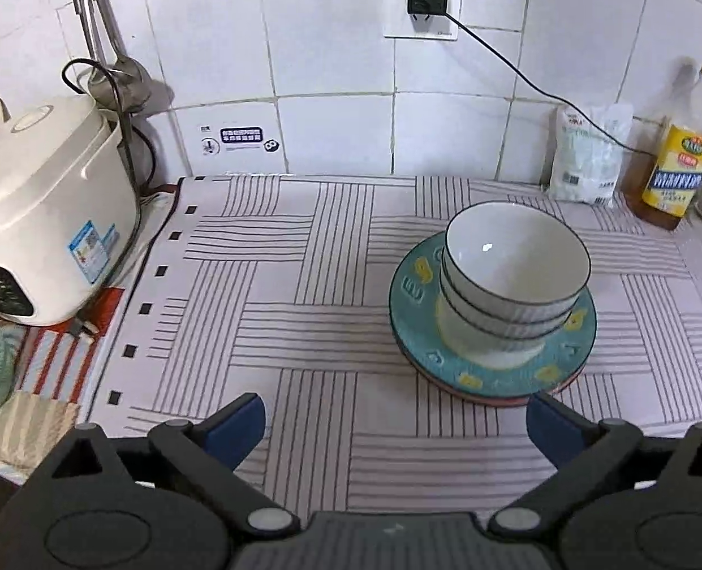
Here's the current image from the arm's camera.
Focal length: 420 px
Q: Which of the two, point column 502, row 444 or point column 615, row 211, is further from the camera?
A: Point column 615, row 211.
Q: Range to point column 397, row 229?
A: 50.9 cm.
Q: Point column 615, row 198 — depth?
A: 54.3 cm.
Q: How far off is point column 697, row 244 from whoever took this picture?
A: 47.9 cm.
